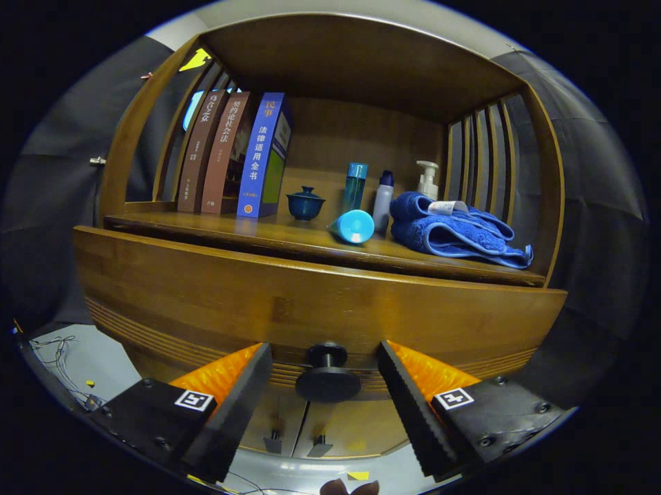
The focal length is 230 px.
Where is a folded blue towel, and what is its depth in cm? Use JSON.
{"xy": [459, 234], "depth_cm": 20.9}
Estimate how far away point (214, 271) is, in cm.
12.8
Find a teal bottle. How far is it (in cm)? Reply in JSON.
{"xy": [354, 185], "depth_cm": 39.7}
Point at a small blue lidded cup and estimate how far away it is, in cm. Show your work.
Position in the image: (305, 204)
Opposite edges: (289, 212), (320, 197)
Apparent size = √((320 - 289)² + (212 - 197)²) = 34 px
Actual size ≈ 6.3 cm
Depth = focal length × actual size / apparent size = 230 × 6.3 / 34 = 42.6 cm
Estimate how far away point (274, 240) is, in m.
0.159
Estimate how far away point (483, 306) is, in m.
0.140
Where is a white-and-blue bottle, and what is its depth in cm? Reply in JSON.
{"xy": [383, 200], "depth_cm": 41.0}
